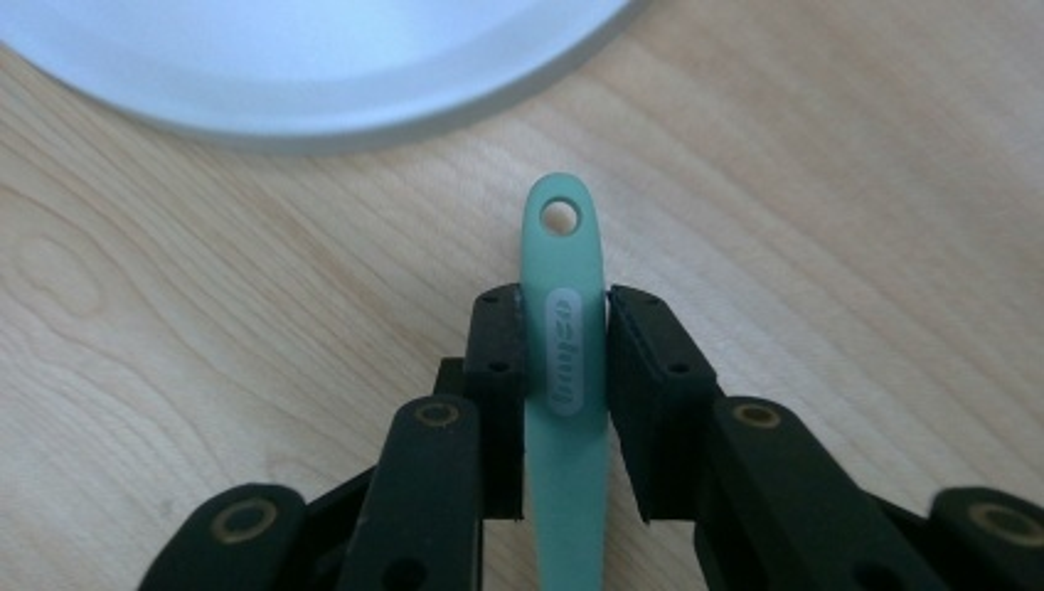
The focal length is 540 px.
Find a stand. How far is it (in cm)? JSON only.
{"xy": [309, 75], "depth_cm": 11.6}
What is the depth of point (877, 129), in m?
0.123
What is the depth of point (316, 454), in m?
0.123
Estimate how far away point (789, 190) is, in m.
0.123
